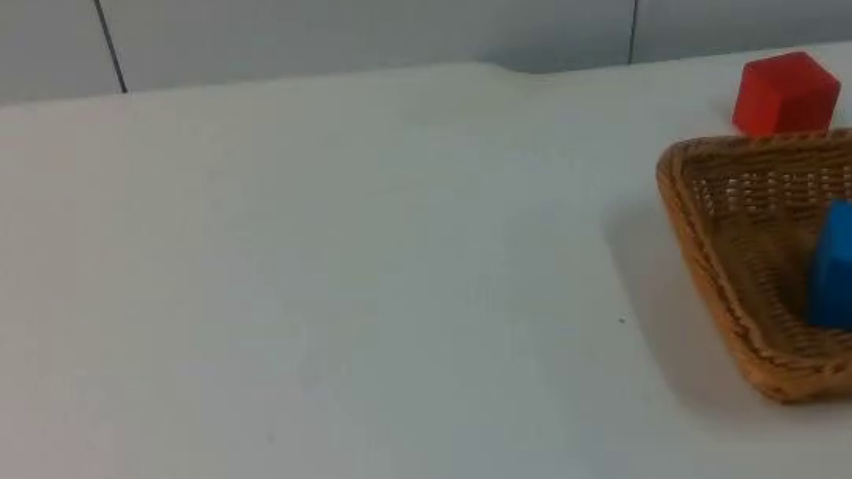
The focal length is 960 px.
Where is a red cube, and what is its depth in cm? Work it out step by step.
Pixel: (789, 95)
Edges: (737, 98), (840, 87)
Span in pixels = sqrt((840 - 737)^2 + (98 - 87)^2) = 104 px
True span ≈ 7.0 cm
Depth = focal length * true span / span in pixels = 960 * 7.0 / 104 = 64.6 cm
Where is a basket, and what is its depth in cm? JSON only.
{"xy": [747, 202], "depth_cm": 60.1}
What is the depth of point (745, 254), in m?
0.590
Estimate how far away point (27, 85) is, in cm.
70.4
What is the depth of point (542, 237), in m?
0.622
